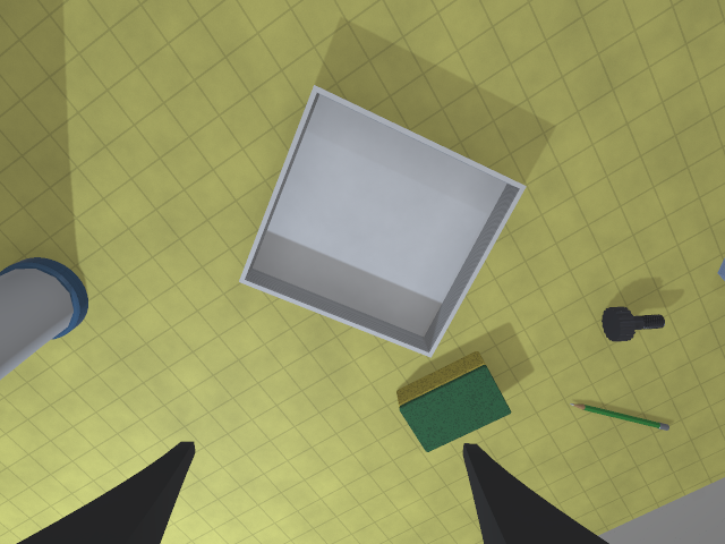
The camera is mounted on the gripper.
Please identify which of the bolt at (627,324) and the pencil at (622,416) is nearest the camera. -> the bolt
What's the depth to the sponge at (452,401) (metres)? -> 0.505 m
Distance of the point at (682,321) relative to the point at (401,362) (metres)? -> 0.331 m
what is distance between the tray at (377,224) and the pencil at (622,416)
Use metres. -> 0.391 m
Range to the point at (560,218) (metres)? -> 0.479 m
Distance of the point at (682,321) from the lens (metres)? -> 0.522 m
